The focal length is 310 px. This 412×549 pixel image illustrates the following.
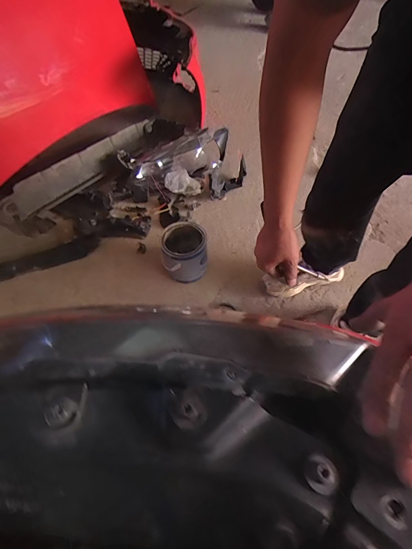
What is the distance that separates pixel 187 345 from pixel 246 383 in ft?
0.17

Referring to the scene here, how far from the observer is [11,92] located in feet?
5.70

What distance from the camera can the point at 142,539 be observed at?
153 millimetres

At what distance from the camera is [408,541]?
16.4 centimetres

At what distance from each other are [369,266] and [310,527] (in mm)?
1120

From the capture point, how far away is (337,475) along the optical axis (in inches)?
7.17

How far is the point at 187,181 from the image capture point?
1.32 m

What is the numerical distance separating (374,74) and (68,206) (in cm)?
113.3

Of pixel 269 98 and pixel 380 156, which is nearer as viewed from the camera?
pixel 269 98

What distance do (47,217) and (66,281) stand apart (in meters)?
0.28

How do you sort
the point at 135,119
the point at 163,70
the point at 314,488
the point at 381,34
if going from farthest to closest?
1. the point at 163,70
2. the point at 135,119
3. the point at 381,34
4. the point at 314,488

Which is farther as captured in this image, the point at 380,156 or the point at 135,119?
the point at 135,119

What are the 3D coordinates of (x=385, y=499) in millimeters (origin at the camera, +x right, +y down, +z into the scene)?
(103, 129, 176)

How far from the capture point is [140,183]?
4.429 ft

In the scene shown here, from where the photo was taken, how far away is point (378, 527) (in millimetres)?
168

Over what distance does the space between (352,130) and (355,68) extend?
298mm

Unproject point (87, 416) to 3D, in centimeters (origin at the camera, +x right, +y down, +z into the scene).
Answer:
(-7.3, 8.8, 18.9)

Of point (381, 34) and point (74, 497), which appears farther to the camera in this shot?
point (381, 34)

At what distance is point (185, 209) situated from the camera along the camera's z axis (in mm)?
1304

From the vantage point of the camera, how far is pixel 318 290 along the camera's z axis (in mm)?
1082

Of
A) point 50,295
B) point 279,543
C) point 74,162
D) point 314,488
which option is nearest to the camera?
point 279,543

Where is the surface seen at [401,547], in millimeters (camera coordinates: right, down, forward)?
(104, 145, 163)

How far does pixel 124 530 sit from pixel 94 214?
4.106 feet
